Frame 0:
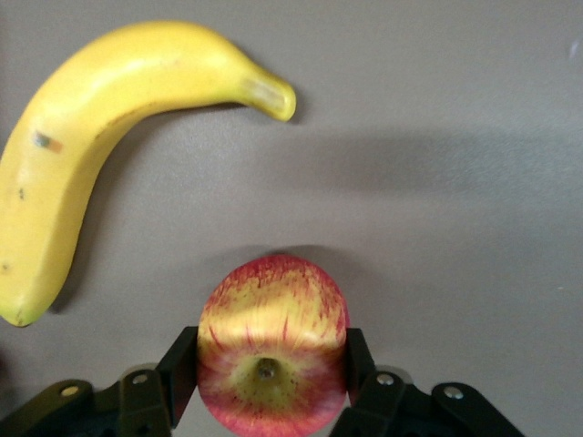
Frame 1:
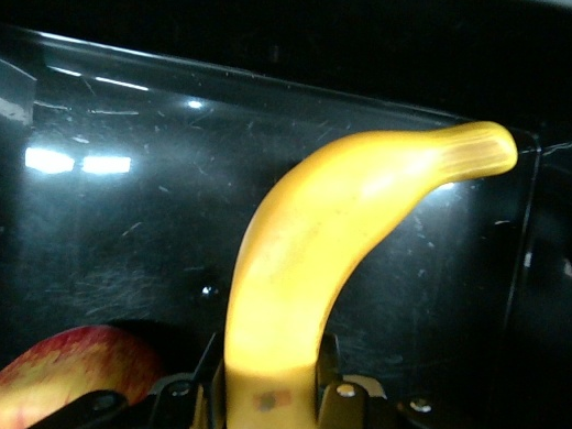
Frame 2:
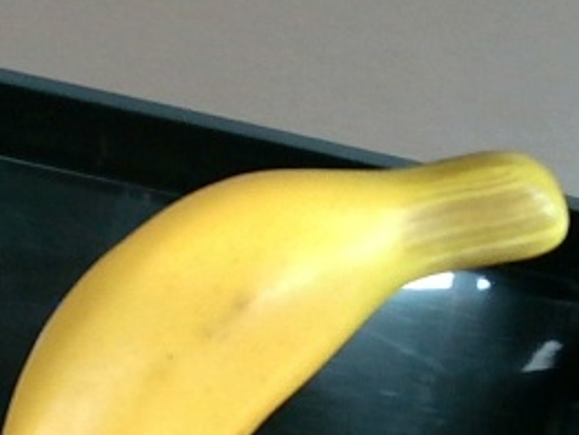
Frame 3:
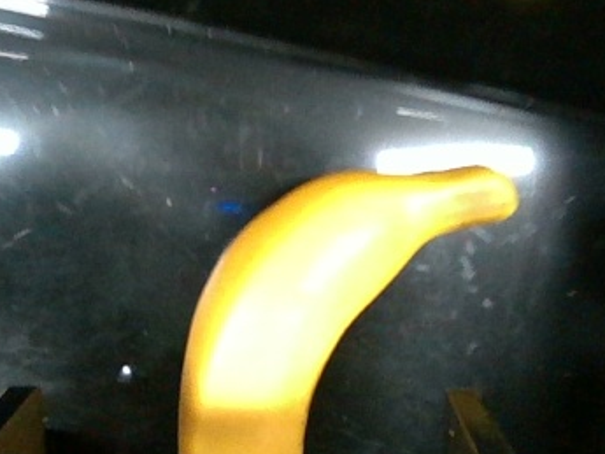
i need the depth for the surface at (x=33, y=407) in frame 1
Somewhere near 14.4 centimetres.

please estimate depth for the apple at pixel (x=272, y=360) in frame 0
14.1 centimetres, roughly.

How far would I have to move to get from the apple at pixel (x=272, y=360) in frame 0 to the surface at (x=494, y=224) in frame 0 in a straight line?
Somewhere around 13.6 centimetres.

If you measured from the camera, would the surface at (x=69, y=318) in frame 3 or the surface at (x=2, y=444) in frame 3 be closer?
The surface at (x=2, y=444) in frame 3, it seems.

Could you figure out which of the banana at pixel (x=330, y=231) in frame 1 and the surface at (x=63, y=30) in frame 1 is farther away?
The farther one is the surface at (x=63, y=30) in frame 1.

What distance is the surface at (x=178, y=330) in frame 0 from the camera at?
About 20.7 centimetres from the camera.

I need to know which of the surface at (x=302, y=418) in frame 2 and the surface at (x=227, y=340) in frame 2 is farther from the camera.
My answer is the surface at (x=302, y=418) in frame 2.

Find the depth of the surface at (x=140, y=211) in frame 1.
The depth is 20.7 centimetres.

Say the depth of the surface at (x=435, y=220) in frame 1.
The surface at (x=435, y=220) in frame 1 sits about 21.0 centimetres away.

